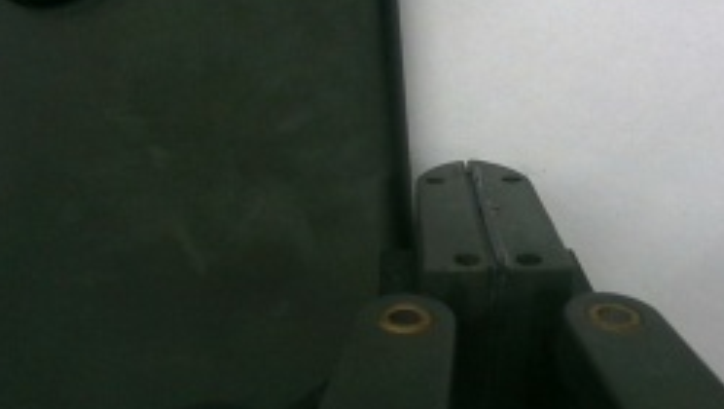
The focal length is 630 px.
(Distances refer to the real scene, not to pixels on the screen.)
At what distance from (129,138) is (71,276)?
2.7 cm

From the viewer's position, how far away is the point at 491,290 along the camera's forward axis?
7.4cm

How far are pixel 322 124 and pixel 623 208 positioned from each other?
0.055 metres

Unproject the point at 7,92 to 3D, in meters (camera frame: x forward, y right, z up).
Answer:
(0.123, -0.066, 0.021)

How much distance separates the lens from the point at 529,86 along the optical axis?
11.4 cm

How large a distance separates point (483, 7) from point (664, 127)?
40 mm

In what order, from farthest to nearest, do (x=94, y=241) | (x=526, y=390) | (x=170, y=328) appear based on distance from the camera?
(x=94, y=241), (x=170, y=328), (x=526, y=390)

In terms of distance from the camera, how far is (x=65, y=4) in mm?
123

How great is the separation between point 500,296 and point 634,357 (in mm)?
17

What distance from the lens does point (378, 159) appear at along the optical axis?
0.109 meters

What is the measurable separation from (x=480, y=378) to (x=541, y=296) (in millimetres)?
13

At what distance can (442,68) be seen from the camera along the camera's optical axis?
0.382ft

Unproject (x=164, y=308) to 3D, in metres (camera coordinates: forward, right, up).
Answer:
(0.099, -0.030, -0.016)

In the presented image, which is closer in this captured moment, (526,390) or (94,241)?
(526,390)

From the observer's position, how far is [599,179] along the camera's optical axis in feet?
0.361

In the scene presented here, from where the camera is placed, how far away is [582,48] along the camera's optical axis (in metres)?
0.113

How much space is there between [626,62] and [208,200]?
0.258 feet

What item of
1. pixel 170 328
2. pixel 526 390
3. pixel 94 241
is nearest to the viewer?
pixel 526 390

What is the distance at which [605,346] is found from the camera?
6.3 cm

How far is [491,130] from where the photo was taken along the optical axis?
114 millimetres

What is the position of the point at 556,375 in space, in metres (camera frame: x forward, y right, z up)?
(0.076, 0.024, -0.021)

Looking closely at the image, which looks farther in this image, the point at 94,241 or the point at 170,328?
the point at 94,241
